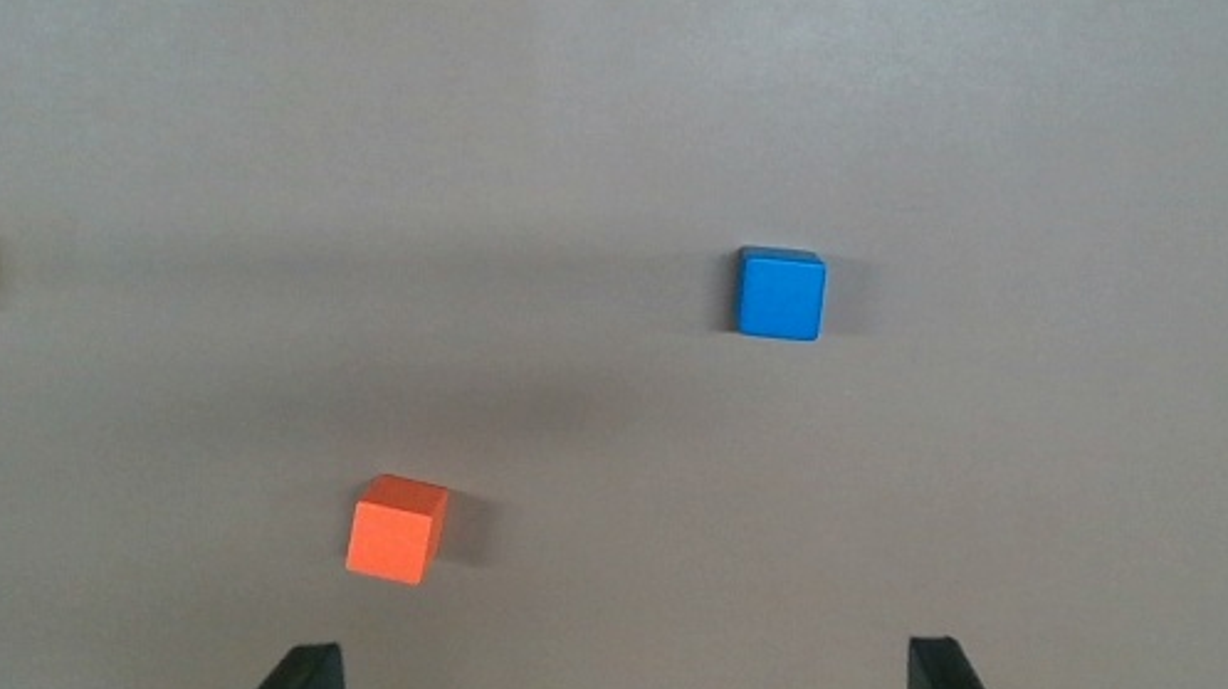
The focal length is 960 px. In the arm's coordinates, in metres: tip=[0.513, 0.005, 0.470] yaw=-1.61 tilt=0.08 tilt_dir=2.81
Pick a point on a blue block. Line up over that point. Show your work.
Blue block: pixel (779, 285)
Where the gripper would land: (683, 260)
Error right in the picture ≈ 0.060 m
Error up in the picture ≈ -0.009 m
Picture right, in the arm's axes = (cos(yaw), sin(yaw)) = (cos(-1.61), sin(-1.61)) = (-0.039, -0.999)
Picture up, in the arm's axes = (-sin(yaw), cos(yaw)) = (0.999, -0.039)
Move = error right × picture right + error up × picture up = 0.060 × (-0.039, -0.999) + (-0.009) × (0.999, -0.039) = (-0.011, -0.060) m
Goal = tip + move = (0.513, 0.005) + (-0.011, -0.060) = (0.502, -0.055) m
Length of the move = √((-0.011)² + (-0.060)²) = 0.061 m
Lined up already (within 0.02 m)? 0.061 ≥ 0.02, so no
